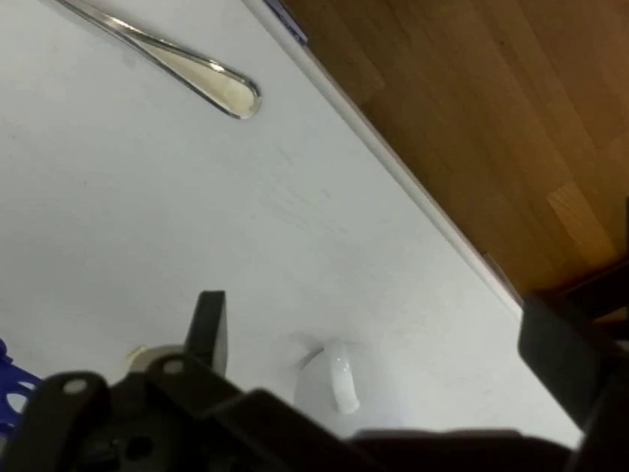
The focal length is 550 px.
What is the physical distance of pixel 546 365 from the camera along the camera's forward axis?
0.151m

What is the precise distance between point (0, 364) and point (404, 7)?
790 millimetres

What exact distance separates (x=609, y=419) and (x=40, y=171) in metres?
0.315

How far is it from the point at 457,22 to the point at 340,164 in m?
0.673

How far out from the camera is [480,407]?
1.435 ft

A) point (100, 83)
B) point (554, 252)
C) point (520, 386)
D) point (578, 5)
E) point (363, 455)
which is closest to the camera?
point (363, 455)

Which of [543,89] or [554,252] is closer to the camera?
[543,89]

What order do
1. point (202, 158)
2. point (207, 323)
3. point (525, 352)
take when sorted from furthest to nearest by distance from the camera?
point (202, 158)
point (525, 352)
point (207, 323)

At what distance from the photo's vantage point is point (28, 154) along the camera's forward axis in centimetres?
31.2

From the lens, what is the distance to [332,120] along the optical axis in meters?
0.318

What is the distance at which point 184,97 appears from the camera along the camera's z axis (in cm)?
30.4

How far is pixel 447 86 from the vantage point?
950mm

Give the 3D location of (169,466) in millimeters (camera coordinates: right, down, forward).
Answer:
(-30, 48, 113)

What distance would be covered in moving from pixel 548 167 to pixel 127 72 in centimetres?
91.5

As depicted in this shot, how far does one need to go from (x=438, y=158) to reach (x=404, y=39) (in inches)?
8.74

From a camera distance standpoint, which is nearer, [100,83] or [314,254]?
[100,83]

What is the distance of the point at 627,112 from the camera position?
3.282ft

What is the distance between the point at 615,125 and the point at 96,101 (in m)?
0.968

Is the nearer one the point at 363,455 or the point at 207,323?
the point at 363,455

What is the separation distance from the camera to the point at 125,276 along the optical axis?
35.6 cm

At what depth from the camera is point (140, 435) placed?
0.358ft

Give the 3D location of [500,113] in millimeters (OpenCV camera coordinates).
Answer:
(319, -211, 981)

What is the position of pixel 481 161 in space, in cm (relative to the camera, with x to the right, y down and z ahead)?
(30.0, -13.4, 102.6)
